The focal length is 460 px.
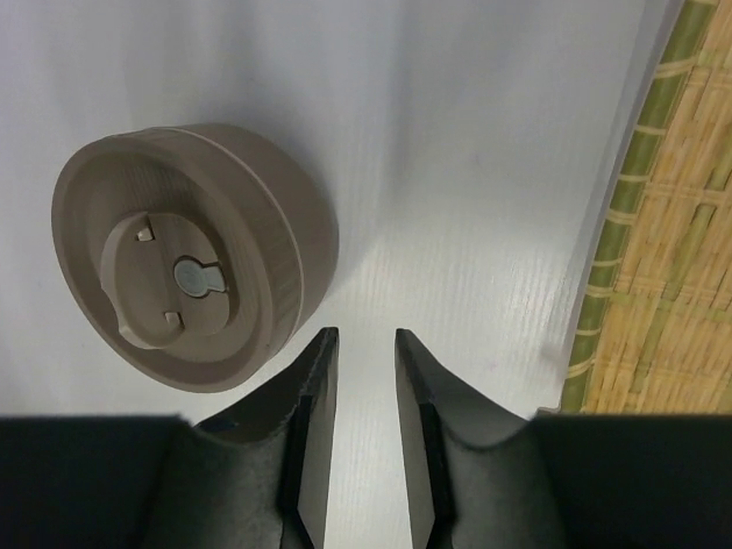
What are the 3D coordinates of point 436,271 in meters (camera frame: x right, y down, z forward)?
(0.033, -0.001, 0.210)

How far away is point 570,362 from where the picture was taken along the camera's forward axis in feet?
0.60

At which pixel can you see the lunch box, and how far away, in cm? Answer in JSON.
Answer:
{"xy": [193, 256], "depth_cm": 17.8}

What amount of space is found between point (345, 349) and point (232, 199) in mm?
117

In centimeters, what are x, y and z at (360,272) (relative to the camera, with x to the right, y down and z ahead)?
(-0.3, -0.1, 22.6)

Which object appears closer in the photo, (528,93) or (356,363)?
(528,93)

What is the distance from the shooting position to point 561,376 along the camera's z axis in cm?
20.7

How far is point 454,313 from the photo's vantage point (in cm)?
21.5

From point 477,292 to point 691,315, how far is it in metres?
0.08

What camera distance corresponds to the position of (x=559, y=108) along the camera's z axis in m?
0.17

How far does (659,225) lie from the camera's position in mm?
161

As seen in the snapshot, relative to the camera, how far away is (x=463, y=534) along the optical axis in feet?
0.20

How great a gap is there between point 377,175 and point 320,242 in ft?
0.13

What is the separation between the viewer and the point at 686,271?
0.17 metres

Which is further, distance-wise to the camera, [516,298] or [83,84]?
[83,84]

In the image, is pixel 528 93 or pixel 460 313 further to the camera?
pixel 460 313

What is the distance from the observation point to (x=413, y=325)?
0.742 feet

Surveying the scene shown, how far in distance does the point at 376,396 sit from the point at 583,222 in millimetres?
141
